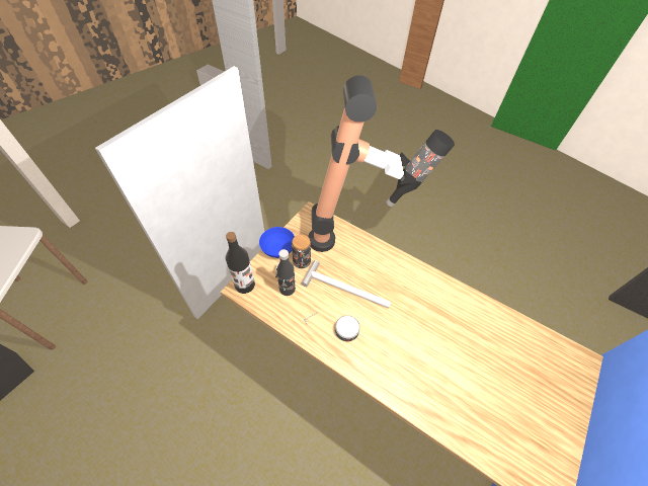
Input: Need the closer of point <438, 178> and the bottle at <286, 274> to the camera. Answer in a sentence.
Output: Pretty sure it's the bottle at <286, 274>.
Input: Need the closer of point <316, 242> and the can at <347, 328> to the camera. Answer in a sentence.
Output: Pretty sure it's the can at <347, 328>.
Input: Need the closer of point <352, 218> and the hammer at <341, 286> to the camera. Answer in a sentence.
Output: Pretty sure it's the hammer at <341, 286>.
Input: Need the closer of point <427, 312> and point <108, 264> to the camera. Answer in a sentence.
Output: Pretty sure it's point <427, 312>.
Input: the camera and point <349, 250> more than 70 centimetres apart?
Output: yes
